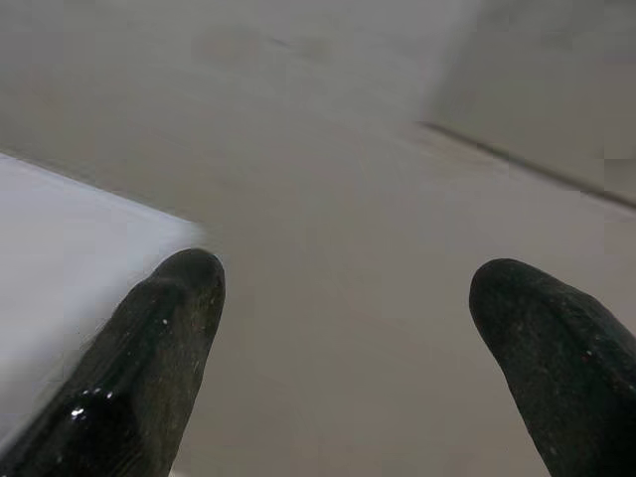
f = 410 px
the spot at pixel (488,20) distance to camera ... 17 in
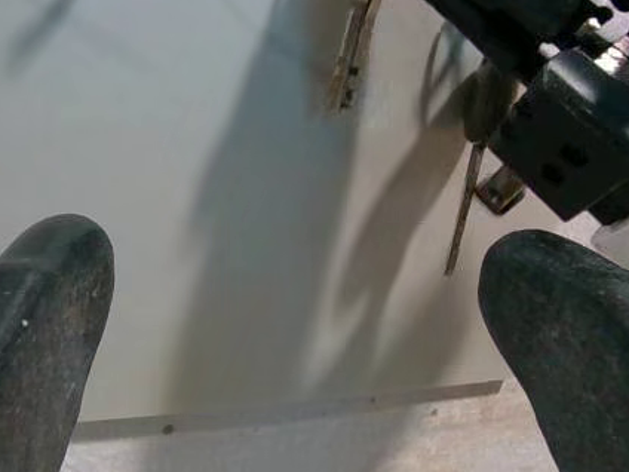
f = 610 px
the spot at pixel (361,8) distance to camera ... 7 in
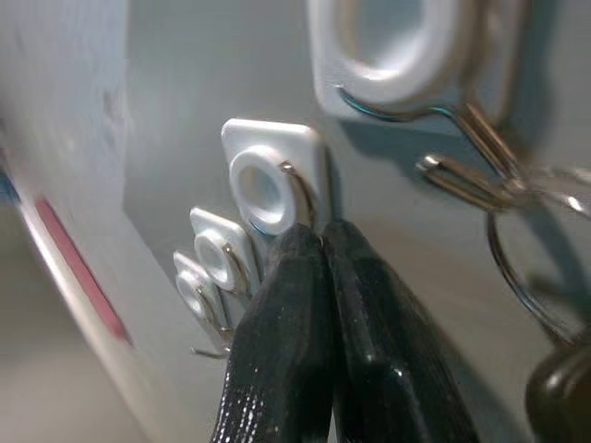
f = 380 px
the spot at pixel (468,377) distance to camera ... 4 in
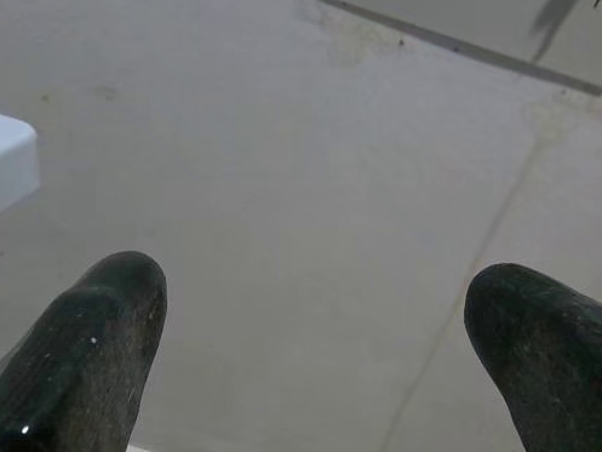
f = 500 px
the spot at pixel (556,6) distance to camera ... 18 in
